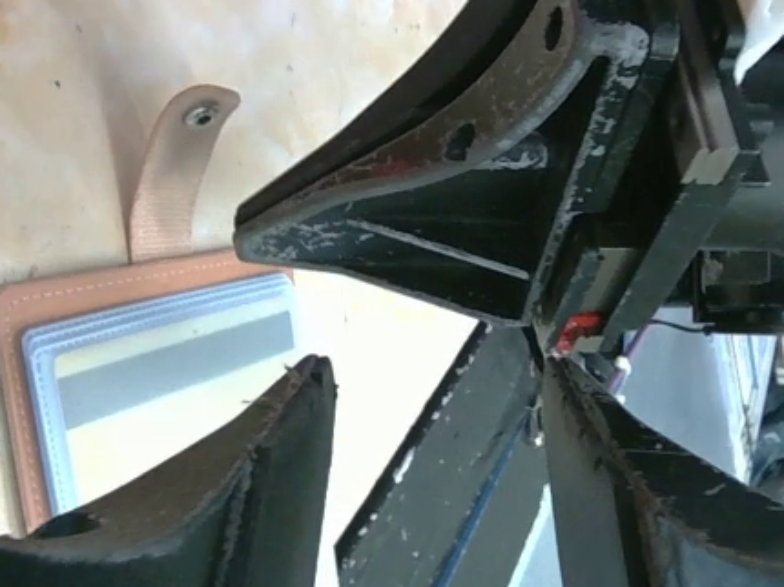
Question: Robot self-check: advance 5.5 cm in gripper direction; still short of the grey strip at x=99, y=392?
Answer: no

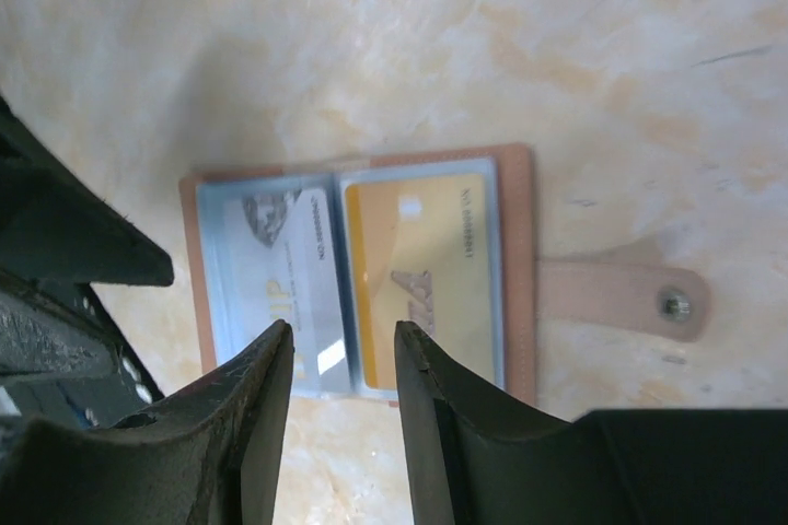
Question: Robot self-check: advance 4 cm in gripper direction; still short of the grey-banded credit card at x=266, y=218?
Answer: yes

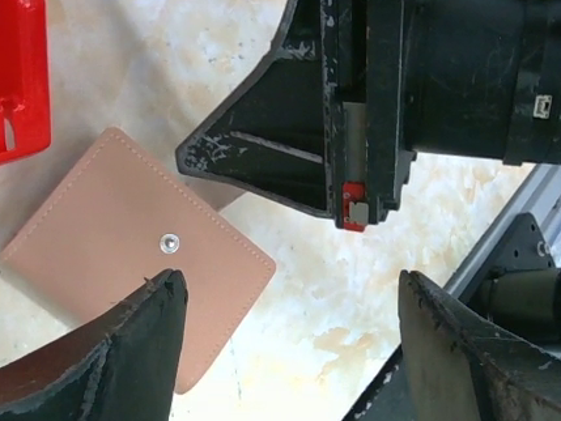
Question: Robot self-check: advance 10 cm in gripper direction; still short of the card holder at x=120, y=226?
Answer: no

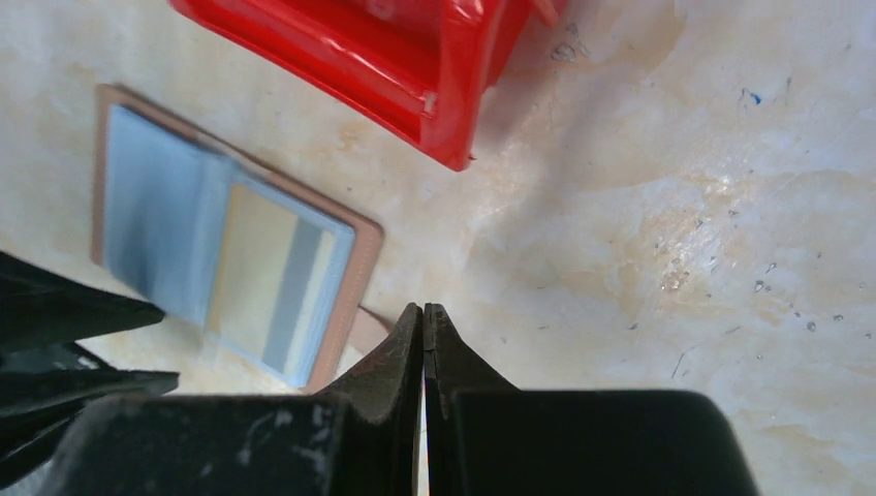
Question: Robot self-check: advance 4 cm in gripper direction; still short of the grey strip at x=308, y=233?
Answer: yes

